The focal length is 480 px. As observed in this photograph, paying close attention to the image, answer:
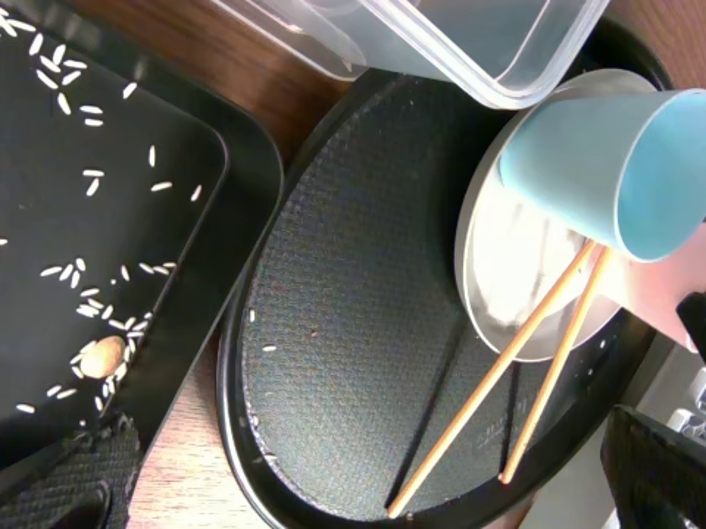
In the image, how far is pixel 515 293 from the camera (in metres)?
0.310

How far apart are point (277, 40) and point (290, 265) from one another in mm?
98

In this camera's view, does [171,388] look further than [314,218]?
No

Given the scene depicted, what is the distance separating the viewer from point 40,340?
7.51 inches

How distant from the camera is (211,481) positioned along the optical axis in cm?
25.7

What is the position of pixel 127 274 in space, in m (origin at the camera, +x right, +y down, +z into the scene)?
(-0.092, 0.004, 0.198)

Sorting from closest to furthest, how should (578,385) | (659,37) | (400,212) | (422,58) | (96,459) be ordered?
1. (96,459)
2. (422,58)
3. (400,212)
4. (659,37)
5. (578,385)

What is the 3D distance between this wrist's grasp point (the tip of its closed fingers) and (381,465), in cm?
23.8

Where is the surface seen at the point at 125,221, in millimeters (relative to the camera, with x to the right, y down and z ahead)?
(-89, -17, 191)

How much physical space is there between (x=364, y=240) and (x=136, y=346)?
116 millimetres

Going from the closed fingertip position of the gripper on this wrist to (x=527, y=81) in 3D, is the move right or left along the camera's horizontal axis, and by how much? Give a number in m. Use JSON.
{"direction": "right", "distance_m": 0.045}

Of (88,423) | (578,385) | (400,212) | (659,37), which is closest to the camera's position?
(88,423)

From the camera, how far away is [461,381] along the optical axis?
0.321m

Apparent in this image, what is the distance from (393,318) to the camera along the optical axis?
0.895 ft

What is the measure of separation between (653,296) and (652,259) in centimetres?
6.9

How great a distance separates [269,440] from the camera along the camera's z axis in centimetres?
26.1

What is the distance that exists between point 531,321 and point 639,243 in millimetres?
83

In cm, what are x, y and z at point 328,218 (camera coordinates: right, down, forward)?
(-1.1, -2.2, 23.2)

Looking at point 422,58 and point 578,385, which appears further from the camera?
point 578,385

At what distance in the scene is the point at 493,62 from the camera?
0.134 m

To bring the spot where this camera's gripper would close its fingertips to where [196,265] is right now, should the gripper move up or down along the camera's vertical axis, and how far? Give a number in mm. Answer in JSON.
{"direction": "up", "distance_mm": 34}

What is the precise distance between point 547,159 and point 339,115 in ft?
0.342

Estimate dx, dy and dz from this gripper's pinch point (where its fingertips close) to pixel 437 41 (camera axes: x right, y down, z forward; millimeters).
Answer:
(17, -87, 17)

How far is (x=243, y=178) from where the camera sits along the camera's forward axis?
0.632 feet

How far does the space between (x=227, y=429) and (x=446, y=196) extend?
0.162m

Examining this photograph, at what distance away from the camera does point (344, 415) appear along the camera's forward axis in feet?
0.922

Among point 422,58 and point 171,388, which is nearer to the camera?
point 422,58
